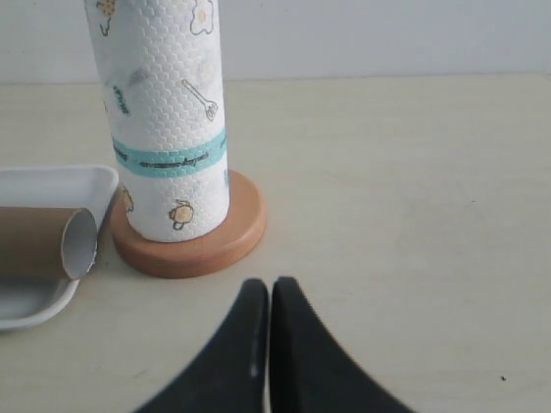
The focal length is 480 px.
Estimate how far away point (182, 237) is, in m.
0.36
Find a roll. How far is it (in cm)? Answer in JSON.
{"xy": [152, 18], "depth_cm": 26.2}
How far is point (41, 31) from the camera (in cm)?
63.1
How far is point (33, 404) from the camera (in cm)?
28.5
